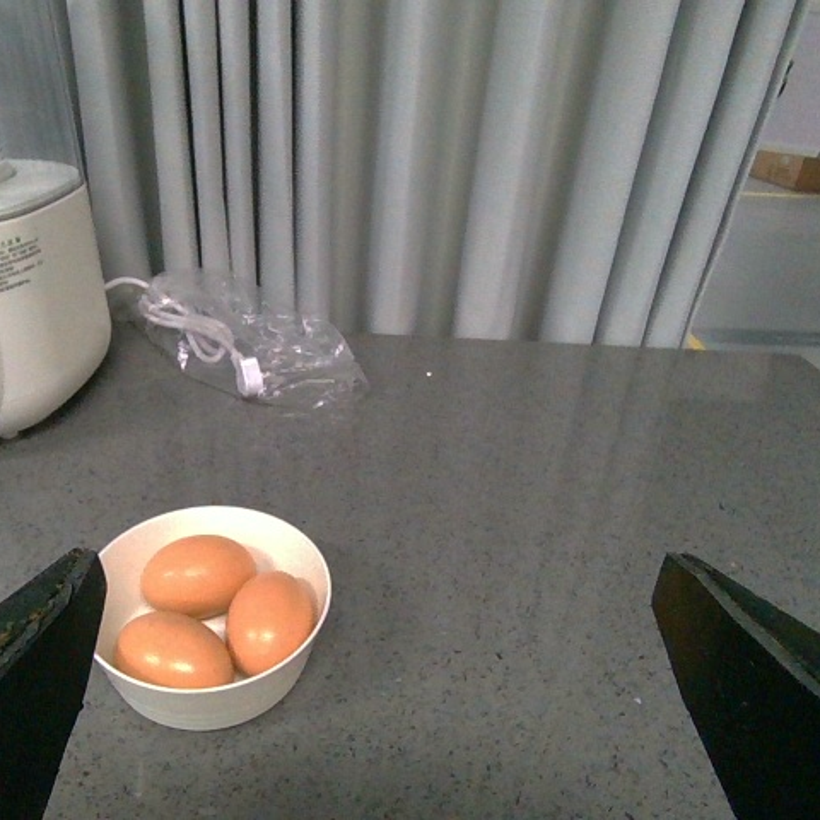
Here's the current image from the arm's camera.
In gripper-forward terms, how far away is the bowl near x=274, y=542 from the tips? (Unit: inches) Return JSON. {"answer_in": 8.2}
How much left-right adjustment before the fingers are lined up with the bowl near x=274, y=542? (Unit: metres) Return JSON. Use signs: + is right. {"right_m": -0.029}
